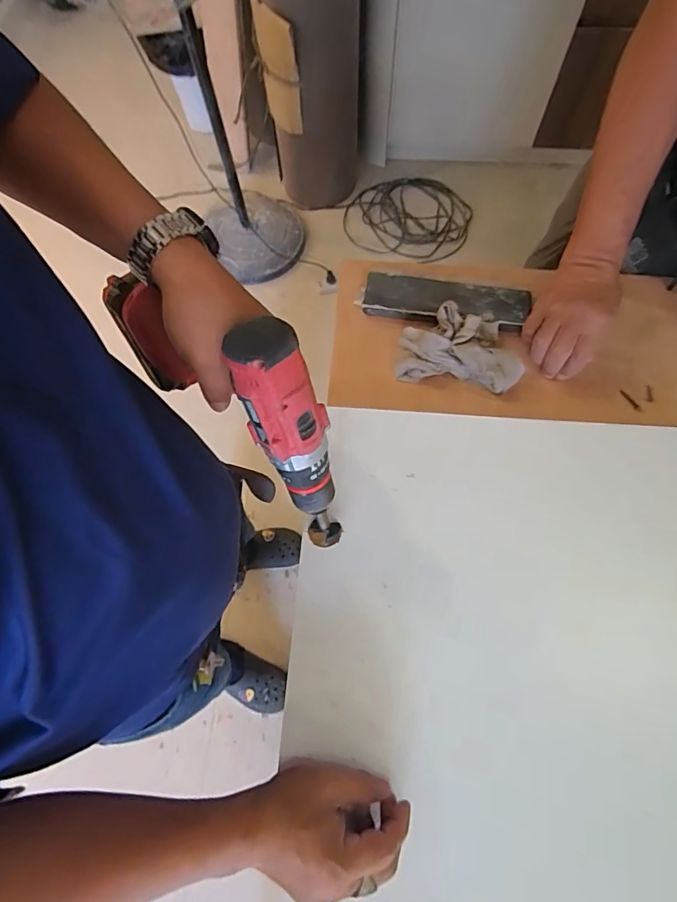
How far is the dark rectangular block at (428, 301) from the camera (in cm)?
61.9
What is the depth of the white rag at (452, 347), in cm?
57.7
